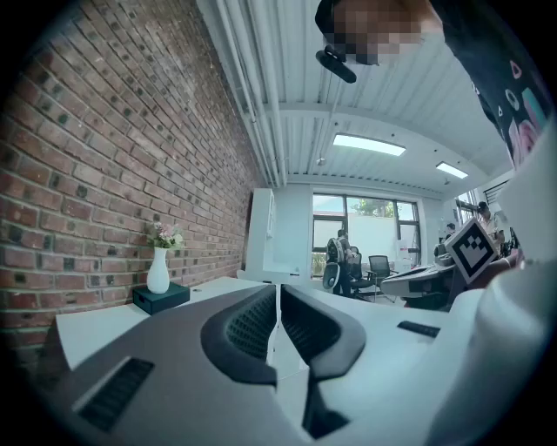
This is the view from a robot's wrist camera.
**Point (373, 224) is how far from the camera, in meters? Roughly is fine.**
The z-distance from the camera to point (373, 224) is 3.32 m.

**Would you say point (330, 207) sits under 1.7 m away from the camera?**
no

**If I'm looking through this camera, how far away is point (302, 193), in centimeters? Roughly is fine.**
The camera sees point (302, 193) at a depth of 330 cm.

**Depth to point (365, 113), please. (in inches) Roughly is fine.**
Measured from the camera, point (365, 113) is 55 in away.

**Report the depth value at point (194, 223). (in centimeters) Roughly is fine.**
Point (194, 223) is at a depth of 84 cm.

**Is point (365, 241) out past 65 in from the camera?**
yes

